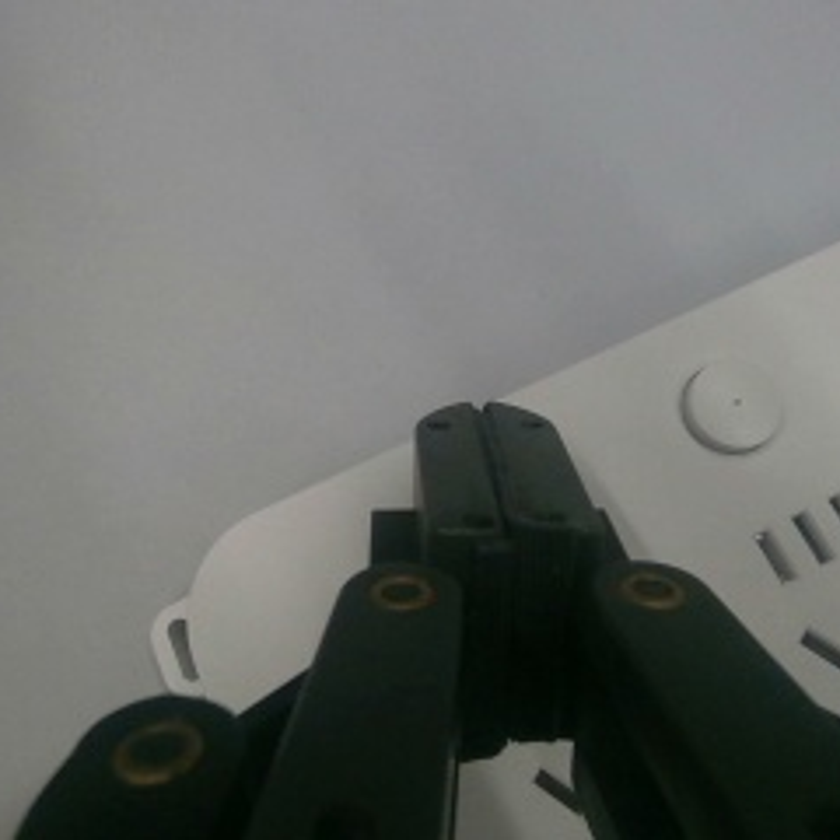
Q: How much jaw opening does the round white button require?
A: approximately 1.5 centimetres
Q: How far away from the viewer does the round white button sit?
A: approximately 11.9 centimetres
